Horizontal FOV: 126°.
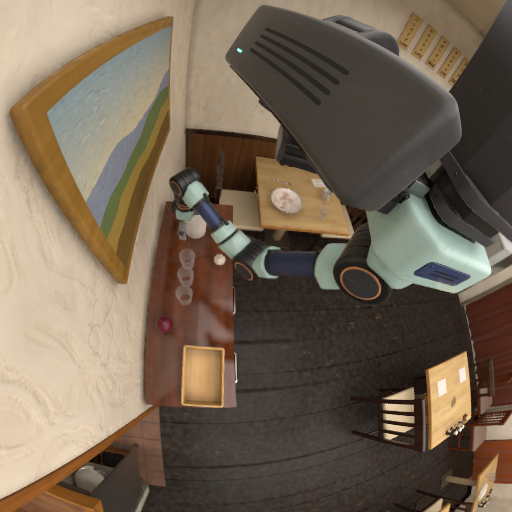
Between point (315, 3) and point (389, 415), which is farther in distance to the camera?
point (389, 415)

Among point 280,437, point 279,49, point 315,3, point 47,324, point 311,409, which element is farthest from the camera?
point 311,409

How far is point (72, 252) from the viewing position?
1.121ft

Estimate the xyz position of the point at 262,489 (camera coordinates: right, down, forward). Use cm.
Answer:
(5.3, 192.0, 121.5)

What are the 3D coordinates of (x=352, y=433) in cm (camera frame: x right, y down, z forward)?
(88.4, 162.6, 155.8)

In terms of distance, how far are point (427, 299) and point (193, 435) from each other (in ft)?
10.07

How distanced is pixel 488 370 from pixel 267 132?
306.5 cm

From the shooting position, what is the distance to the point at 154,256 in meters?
1.08

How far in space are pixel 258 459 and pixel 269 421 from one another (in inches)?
14.22

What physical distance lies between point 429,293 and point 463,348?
1124 millimetres

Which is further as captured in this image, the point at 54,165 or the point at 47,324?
the point at 47,324

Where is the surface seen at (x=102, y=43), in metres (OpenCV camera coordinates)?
(-0.285, -0.395, 0.230)

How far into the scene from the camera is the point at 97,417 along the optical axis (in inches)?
14.11

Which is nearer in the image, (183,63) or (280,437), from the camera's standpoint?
(183,63)

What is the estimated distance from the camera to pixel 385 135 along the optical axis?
8.0cm

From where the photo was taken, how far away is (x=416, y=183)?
191mm

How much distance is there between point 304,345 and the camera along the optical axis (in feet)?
6.22

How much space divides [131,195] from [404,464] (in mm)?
3255

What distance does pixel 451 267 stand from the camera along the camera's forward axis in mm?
199

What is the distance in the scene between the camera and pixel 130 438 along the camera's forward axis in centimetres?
122.1

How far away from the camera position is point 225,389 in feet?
2.77

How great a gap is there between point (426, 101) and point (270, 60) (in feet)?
0.39

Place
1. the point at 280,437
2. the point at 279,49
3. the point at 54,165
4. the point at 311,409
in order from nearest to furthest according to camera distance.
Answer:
1. the point at 279,49
2. the point at 54,165
3. the point at 280,437
4. the point at 311,409
